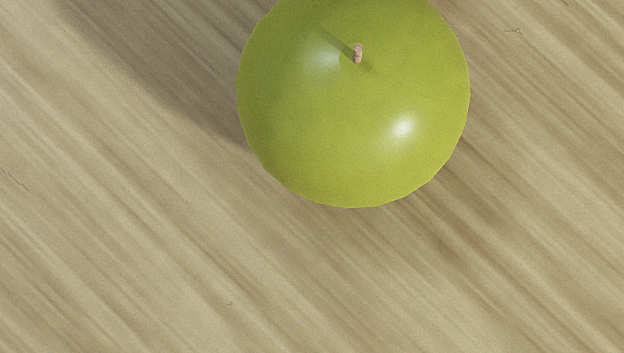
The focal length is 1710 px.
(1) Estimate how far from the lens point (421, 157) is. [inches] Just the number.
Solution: 18.8
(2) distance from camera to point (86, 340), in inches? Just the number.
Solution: 20.1
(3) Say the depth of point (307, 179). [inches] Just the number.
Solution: 18.9
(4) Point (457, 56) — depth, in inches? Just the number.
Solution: 19.0
